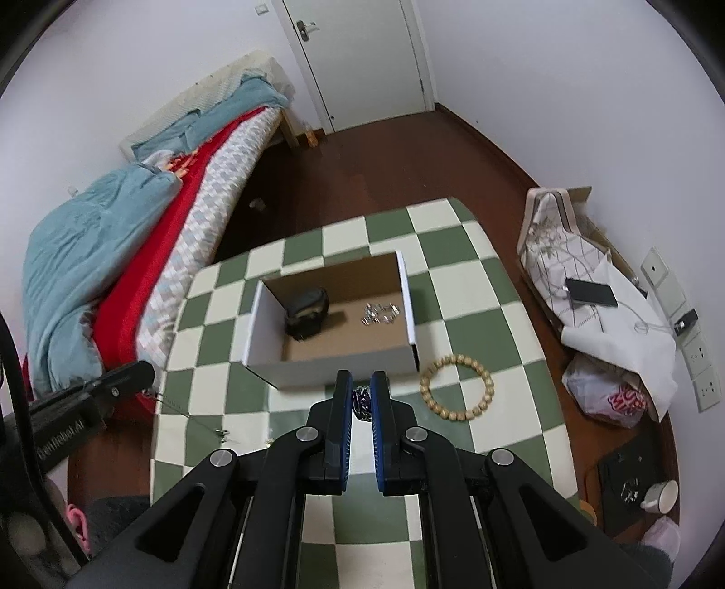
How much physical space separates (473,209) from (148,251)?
120.3cm

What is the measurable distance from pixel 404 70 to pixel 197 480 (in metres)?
2.444

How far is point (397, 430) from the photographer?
7.8 cm

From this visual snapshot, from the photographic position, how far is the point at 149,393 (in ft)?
0.503

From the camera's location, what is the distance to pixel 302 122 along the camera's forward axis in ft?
6.179

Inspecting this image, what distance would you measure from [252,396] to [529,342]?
354 millimetres

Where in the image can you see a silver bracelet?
[380,313]

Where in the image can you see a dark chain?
(361,400)

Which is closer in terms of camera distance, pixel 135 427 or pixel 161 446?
pixel 161 446

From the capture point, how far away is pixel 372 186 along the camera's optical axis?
133.8 centimetres

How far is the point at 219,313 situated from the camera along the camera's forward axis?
443mm

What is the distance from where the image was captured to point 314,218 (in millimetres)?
1300

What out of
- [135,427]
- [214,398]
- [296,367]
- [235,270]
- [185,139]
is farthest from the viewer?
[185,139]

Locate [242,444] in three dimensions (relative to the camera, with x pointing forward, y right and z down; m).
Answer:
(0.300, -0.151, 0.173)

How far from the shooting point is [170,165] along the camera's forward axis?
1.382m

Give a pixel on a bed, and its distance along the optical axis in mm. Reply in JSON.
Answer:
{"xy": [135, 226], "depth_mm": 611}

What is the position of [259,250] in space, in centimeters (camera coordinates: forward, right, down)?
(51.1, -19.8, -11.1)

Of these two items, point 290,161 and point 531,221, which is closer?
point 531,221

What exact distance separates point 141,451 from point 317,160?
1.974 m

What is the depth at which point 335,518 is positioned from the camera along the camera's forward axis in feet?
0.753

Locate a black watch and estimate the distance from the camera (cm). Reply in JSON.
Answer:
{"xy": [306, 312], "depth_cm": 34.0}
